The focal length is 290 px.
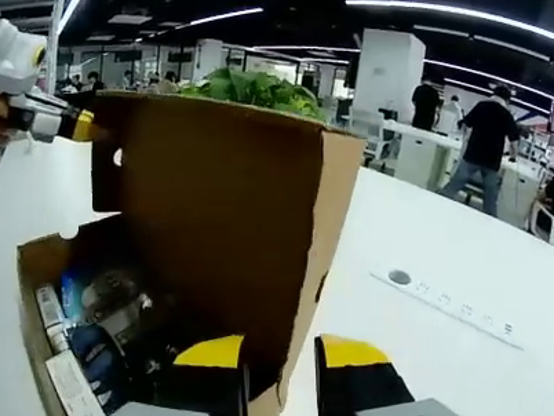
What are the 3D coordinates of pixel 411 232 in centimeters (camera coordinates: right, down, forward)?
(29.9, 5.3, 59.7)

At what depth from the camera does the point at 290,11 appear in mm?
4542

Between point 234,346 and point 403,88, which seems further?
point 403,88

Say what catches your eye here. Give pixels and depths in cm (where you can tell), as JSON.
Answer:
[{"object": "white worktop", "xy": [487, 367], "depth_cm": 25.7}, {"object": "lid", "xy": [218, 208]}, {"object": "shoe box", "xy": [46, 277], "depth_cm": 27.2}]

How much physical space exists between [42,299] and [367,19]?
233.44 inches

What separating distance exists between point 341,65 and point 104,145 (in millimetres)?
6257

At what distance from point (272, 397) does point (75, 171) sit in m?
0.852

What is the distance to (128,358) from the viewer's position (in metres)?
0.192

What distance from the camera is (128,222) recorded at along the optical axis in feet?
1.092

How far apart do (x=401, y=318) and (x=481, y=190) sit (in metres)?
2.646

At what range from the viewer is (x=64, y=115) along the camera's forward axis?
0.224 m

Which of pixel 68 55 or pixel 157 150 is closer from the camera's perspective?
pixel 157 150

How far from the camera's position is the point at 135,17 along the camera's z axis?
4577 millimetres

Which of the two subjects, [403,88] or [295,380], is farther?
[403,88]

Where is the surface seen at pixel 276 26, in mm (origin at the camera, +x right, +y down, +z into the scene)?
(-25, -3878, 5360)

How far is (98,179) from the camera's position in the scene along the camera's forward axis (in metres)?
0.311

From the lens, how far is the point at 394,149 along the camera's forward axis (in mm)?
3174

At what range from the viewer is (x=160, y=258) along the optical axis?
28.8 cm
